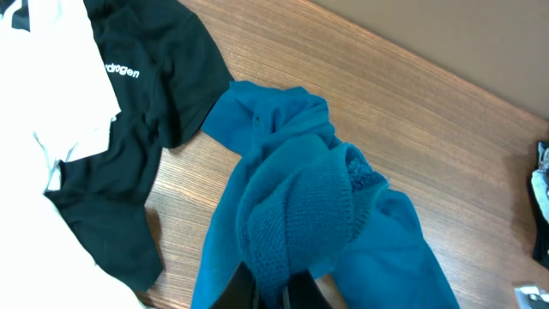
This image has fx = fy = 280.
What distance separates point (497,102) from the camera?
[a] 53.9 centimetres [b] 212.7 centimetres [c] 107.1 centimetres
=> [a]
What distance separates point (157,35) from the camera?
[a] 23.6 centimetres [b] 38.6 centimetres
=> [b]
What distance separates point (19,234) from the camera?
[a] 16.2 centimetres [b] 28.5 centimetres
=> [b]
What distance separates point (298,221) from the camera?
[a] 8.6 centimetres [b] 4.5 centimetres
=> [a]
